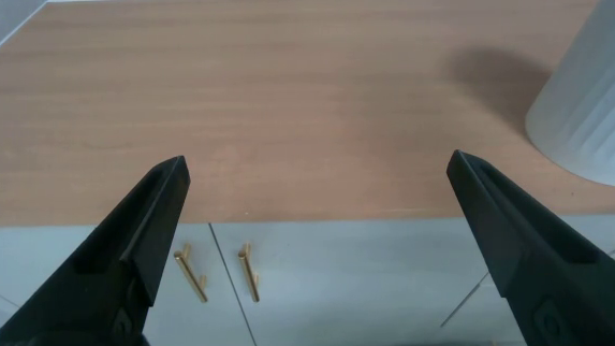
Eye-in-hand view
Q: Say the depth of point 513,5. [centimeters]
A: I'd estimate 67.9cm.
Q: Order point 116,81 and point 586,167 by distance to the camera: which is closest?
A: Point 586,167 is closer to the camera.
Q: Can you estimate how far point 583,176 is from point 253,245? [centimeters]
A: approx 38.7cm
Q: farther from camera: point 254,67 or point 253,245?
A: Point 254,67 is more distant.
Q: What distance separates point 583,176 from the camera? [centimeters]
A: Estimated at 40.1cm.
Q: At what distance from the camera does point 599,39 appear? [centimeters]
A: Around 36.8cm.
